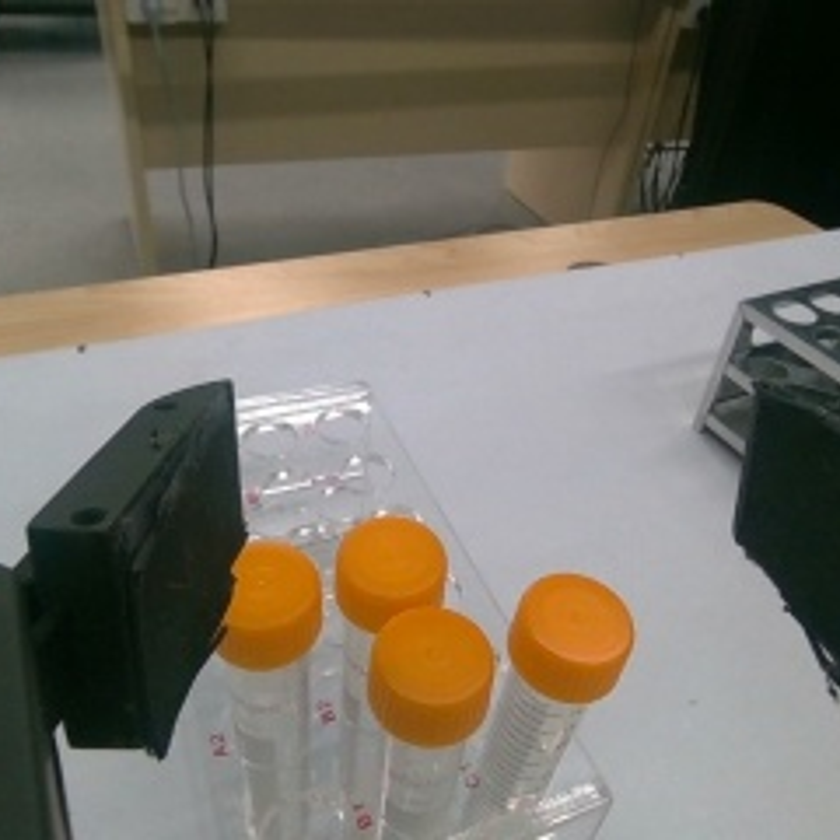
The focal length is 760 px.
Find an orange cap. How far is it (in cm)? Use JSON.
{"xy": [432, 673], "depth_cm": 12.3}
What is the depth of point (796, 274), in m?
0.53
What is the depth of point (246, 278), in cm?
50.0
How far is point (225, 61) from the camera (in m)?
1.40
